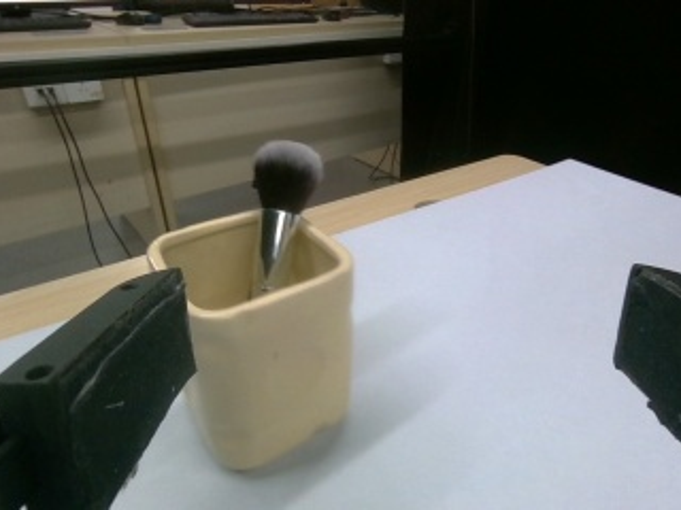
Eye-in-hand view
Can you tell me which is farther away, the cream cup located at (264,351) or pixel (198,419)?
pixel (198,419)
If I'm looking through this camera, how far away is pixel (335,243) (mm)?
about 231 millimeters
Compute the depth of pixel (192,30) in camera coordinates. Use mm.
about 1262 millimeters
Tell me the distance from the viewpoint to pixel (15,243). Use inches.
about 49.0 inches
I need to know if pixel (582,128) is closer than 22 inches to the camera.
no
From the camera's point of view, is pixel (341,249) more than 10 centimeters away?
yes
